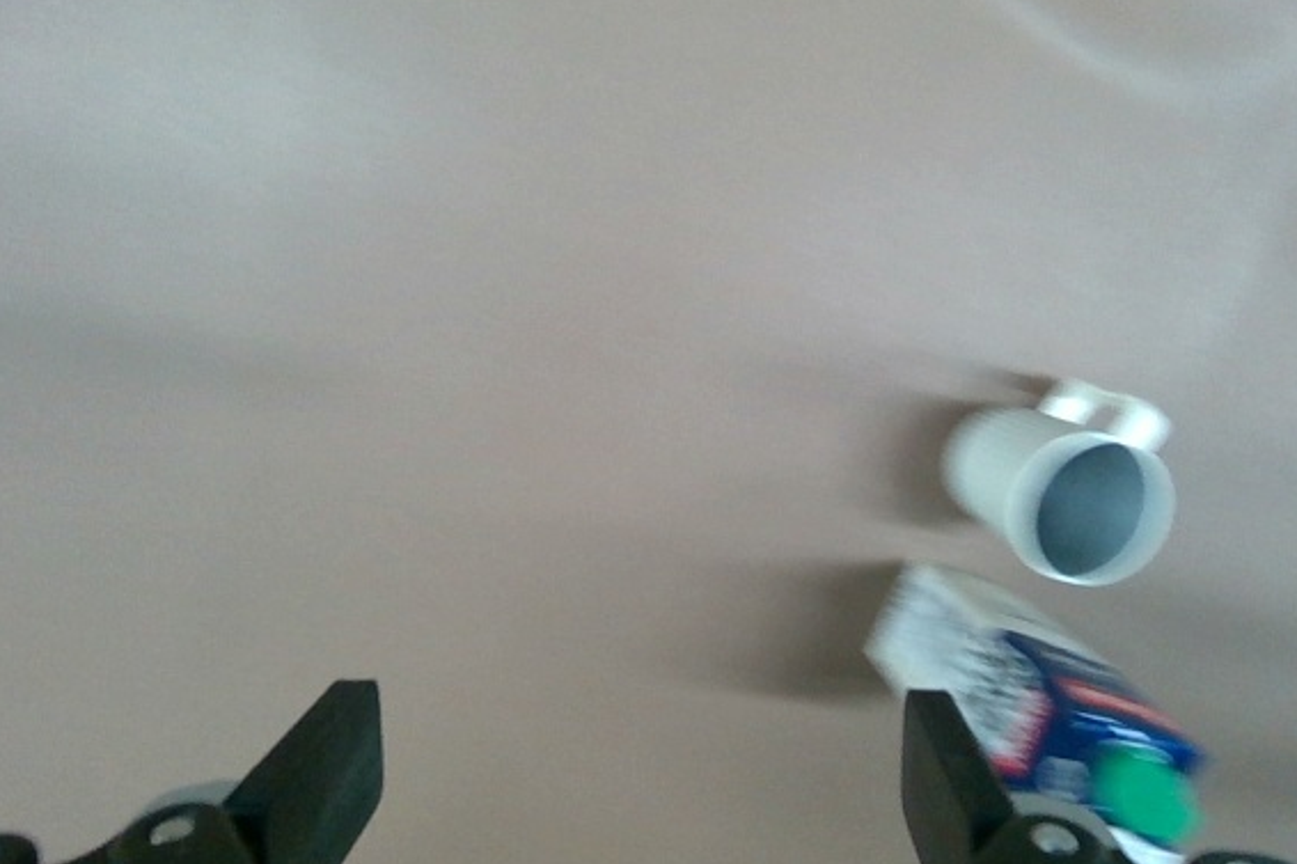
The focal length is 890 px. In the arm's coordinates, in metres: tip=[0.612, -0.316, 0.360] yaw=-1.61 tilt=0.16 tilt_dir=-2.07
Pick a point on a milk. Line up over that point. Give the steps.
Milk: pixel (1055, 711)
Spot straight below the gripper: (595, 413)
Error right in the picture ≈ 0.196 m
Error up in the picture ≈ -0.114 m
Picture right, in the arm's axes = (cos(yaw), sin(yaw)) = (cos(-1.61), sin(-1.61)) = (-0.039, -0.999)
Picture up, in the arm's axes = (-sin(yaw), cos(yaw)) = (0.999, -0.039)
Move = error right * picture right + error up * picture up = 0.196 * (-0.039, -0.999) + (-0.114) * (0.999, -0.039) = (-0.122, -0.191) m
Goal = tip + move = (0.612, -0.316) + (-0.122, -0.191) = (0.490, -0.507) m
Length of the move = sqrt((-0.122)^2 + (-0.191)^2) = 0.227 m
Already lined up (within 0.02 m)? 0.227 >= 0.02, so no
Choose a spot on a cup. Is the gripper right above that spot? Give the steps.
Cup: pixel (1068, 496)
Spot straight below the gripper: (595, 413)
Error right in the picture ≈ 0.283 m
Error up in the picture ≈ -0.058 m
Picture right, in the arm's axes = (cos(yaw), sin(yaw)) = (cos(-1.61), sin(-1.61)) = (-0.039, -0.999)
Picture up, in the arm's axes = (-sin(yaw), cos(yaw)) = (0.999, -0.039)
Move = error right * picture right + error up * picture up = 0.283 * (-0.039, -0.999) + (-0.058) * (0.999, -0.039) = (-0.069, -0.280) m
Goal = tip + move = (0.612, -0.316) + (-0.069, -0.280) = (0.543, -0.596) m
Length of the move = sqrt((-0.069)^2 + (-0.280)^2) = 0.288 m
Lined up (within 0.02 m)? 0.288 >= 0.02, so no
